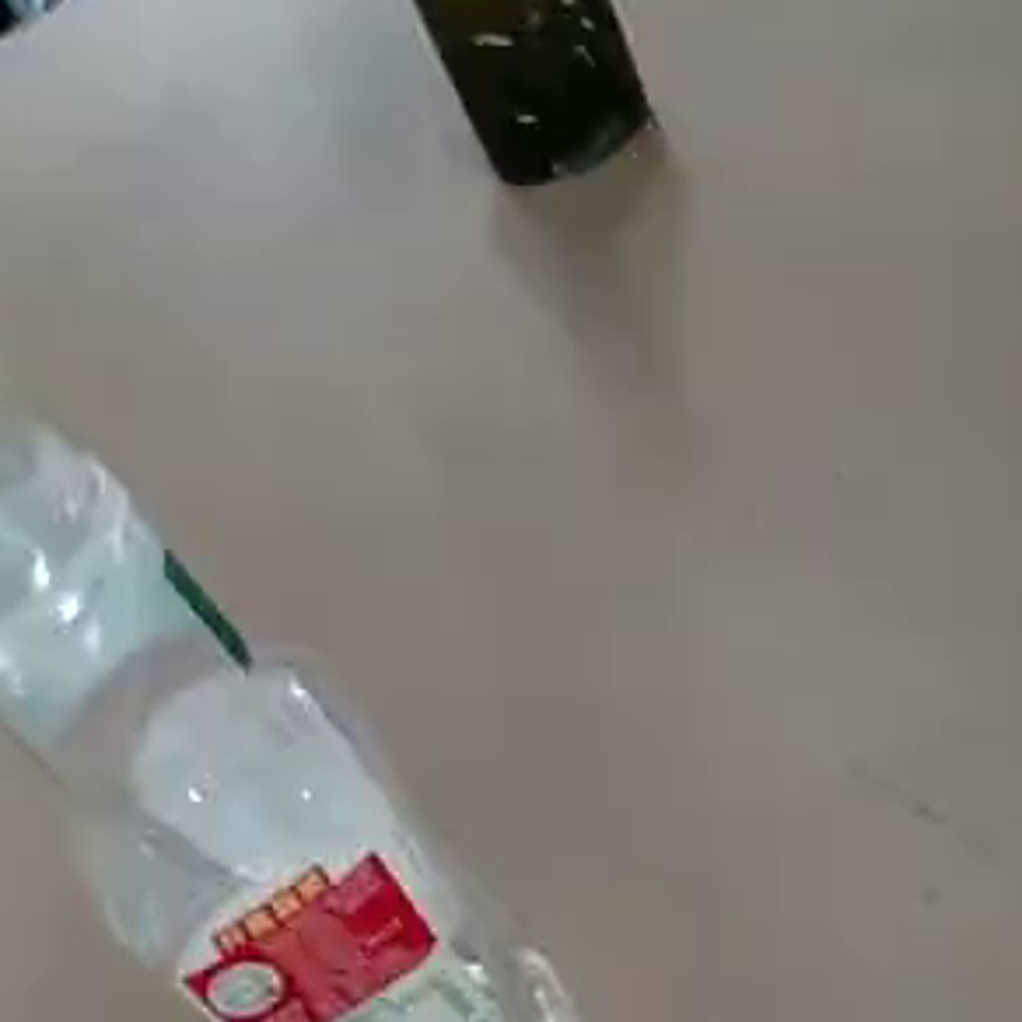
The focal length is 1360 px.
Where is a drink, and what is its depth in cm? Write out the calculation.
Location: (257, 855)
Edges: (113, 930), (364, 735)
Apparent span = √((364 − 113)² + (930 − 735)²) = 318 px
Real span ≈ 5.9 cm
Depth = focal length × real span ÷ apparent span = 1360 × 5.9 ÷ 318 = 25.2 cm
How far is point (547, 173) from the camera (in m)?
0.671
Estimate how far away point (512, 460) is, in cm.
51.4
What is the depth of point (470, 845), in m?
0.383
